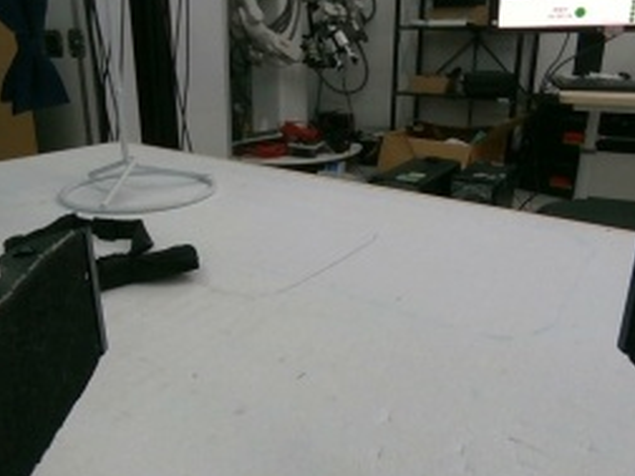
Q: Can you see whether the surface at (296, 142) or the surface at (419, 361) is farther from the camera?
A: surface at (296, 142)
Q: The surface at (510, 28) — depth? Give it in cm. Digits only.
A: 161.9
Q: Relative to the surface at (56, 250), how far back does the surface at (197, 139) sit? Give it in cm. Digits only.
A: 228.5
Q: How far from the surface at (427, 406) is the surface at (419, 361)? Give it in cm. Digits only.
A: 3.1
